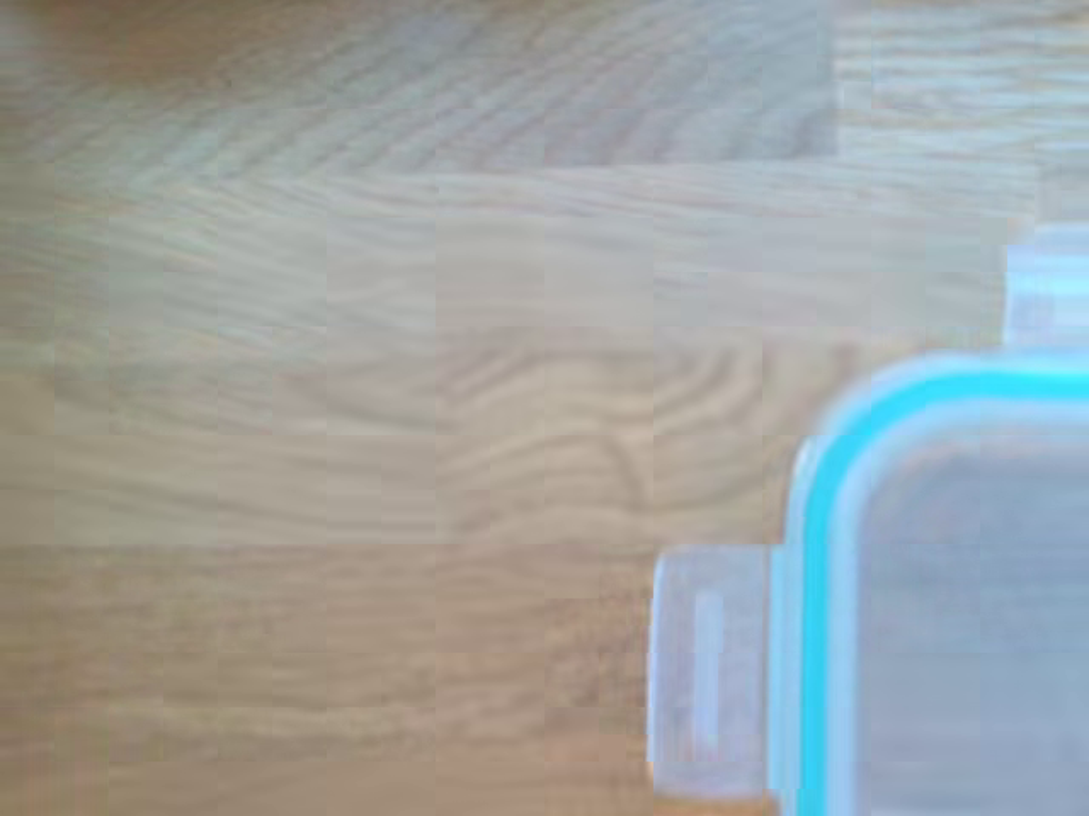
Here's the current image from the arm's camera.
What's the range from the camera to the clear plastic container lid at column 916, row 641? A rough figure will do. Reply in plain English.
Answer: Somewhere near 252 mm.
